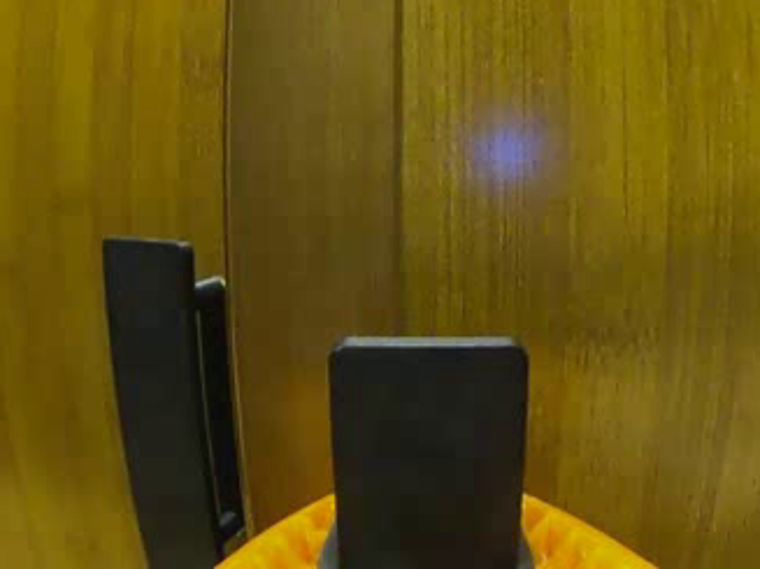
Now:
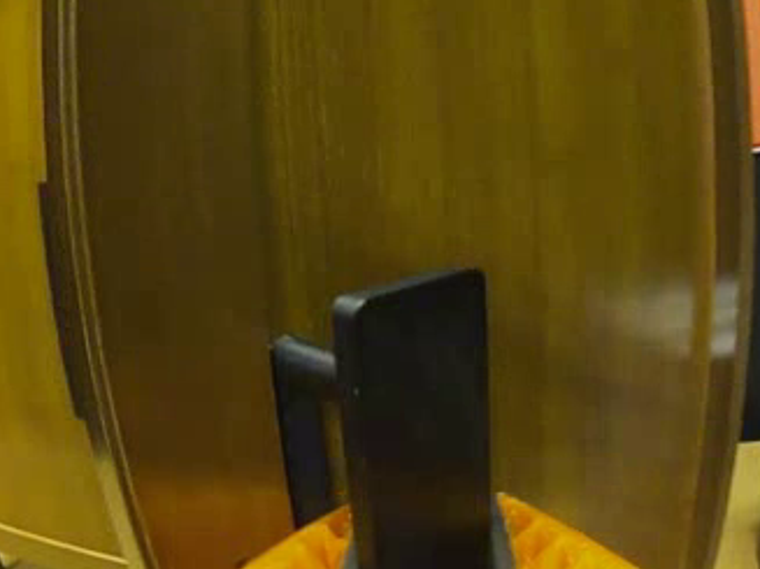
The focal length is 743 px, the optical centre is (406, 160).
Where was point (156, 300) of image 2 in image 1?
moved
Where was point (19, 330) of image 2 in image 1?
[78, 452]
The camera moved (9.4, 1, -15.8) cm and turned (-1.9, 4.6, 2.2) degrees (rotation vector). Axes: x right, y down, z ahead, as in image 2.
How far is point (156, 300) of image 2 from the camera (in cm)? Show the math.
Match in image 1: it moved, so can't triangulate
Depth by eye: about 13.4 cm
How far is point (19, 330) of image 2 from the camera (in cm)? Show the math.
Match in image 1: (78, 452)
Lens distortion: too large to triangulate
Depth by eye: about 41.0 cm
